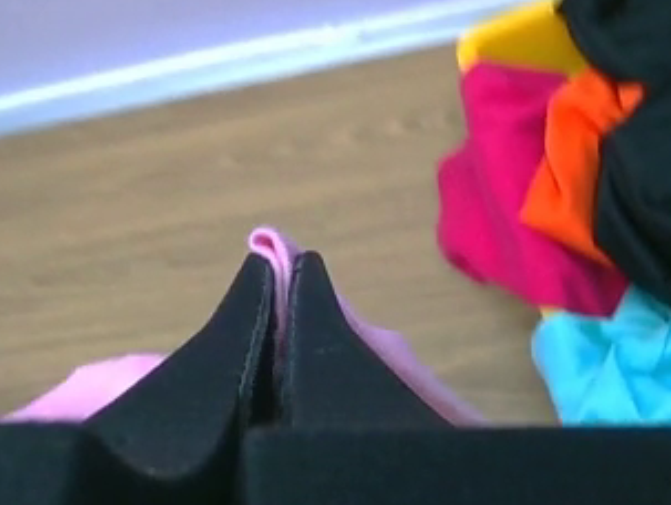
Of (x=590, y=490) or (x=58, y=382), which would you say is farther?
(x=58, y=382)

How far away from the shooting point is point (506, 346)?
0.49m

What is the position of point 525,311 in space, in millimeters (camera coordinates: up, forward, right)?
(-32, 489, 105)

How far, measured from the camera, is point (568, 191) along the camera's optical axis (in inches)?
16.63

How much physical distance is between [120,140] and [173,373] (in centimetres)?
60.2

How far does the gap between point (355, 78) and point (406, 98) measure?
0.05m

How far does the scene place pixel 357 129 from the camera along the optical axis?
0.58 m

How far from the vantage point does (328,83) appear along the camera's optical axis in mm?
610

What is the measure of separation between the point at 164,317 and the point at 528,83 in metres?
0.28

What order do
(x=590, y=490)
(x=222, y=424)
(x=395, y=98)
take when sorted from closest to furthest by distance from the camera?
(x=590, y=490)
(x=222, y=424)
(x=395, y=98)

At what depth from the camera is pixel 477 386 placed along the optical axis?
484mm

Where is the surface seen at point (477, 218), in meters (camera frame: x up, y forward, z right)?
(0.019, 0.476, 0.077)

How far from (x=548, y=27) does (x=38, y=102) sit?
1.462ft

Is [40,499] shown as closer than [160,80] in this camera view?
Yes

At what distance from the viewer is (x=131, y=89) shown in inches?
27.24

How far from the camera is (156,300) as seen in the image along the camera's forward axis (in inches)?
23.31

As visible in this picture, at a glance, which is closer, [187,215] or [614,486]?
[614,486]

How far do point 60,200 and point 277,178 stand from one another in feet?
0.62

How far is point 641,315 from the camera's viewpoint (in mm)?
417

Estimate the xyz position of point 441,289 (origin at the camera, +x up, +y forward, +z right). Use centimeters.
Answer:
(-2.0, 51.4, 6.2)

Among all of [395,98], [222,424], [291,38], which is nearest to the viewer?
[222,424]

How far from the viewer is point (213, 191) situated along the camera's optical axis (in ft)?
2.00

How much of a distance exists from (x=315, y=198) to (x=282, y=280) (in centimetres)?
44.4
